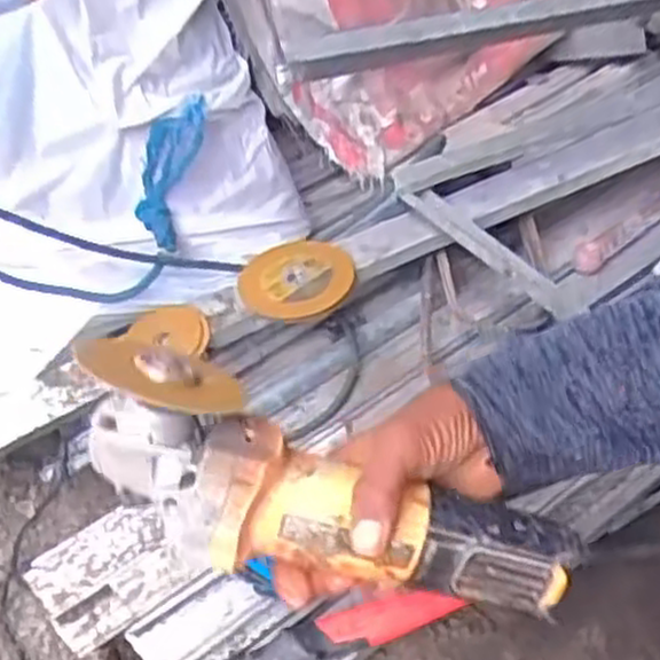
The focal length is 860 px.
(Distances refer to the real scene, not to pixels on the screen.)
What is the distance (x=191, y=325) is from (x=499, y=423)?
409mm

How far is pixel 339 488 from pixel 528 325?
46.1 cm

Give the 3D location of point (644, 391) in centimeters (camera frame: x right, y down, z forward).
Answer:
(16.6, 3.4, 45.2)

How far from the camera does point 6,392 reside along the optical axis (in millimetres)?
780

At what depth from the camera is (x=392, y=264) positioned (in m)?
0.830

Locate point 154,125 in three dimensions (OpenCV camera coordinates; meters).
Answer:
(-0.145, -0.161, 0.766)

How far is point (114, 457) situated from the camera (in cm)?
39.9

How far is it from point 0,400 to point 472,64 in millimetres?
687

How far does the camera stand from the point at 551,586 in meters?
0.442

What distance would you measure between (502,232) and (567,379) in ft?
1.451

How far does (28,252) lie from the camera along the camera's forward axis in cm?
75.6

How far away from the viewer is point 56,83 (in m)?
0.745

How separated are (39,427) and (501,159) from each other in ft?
1.633

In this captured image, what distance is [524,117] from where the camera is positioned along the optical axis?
1107mm

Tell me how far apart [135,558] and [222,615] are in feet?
0.295

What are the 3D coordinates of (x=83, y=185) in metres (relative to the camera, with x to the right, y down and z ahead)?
(-0.207, -0.115, 0.771)

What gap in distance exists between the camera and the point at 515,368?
18.46 inches

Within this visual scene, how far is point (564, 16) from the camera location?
0.882 meters
